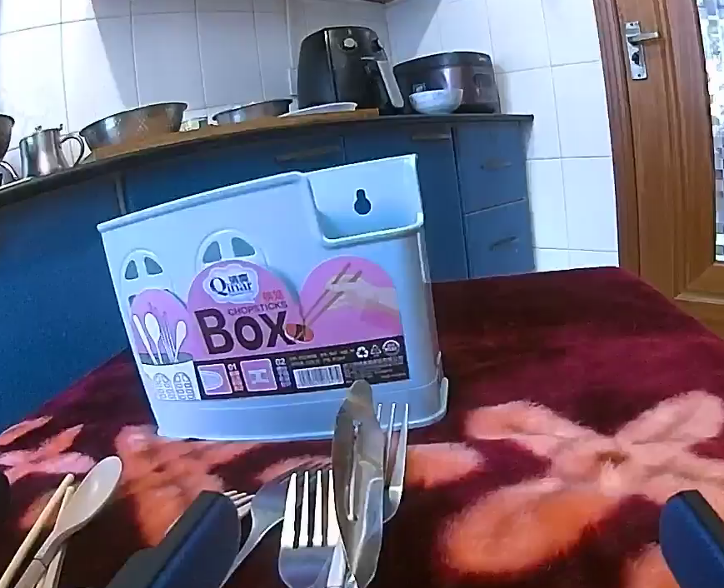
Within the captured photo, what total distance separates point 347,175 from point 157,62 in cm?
119.6

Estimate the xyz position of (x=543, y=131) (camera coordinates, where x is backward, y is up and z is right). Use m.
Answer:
(-1.506, 0.534, 0.560)

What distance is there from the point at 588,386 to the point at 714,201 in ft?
4.250

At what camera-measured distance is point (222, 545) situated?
9.6cm

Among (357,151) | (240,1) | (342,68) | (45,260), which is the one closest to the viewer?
(45,260)

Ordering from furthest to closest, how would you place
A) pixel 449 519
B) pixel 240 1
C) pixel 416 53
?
pixel 416 53
pixel 240 1
pixel 449 519

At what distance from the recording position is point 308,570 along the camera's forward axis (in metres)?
0.164

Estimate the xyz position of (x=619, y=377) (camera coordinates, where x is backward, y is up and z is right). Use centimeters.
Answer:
(-27.1, -4.8, 15.1)

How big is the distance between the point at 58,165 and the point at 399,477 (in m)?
1.092

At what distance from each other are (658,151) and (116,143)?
136.6cm

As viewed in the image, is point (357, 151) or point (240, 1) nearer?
point (357, 151)

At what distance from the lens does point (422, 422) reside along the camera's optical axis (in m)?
0.270

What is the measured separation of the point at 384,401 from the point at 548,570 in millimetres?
143

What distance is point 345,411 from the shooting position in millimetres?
223

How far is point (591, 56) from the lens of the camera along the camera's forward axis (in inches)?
51.88

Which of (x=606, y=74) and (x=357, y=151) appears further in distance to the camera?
(x=606, y=74)

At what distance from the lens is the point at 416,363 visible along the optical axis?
0.266 metres

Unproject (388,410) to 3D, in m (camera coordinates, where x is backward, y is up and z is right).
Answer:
(-0.270, -0.062, 0.014)

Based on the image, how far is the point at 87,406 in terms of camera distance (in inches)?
15.05

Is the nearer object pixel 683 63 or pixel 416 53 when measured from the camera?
pixel 683 63

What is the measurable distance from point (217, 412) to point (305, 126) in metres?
0.745

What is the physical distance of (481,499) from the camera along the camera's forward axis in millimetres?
185

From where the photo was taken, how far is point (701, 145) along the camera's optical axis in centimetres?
116.4
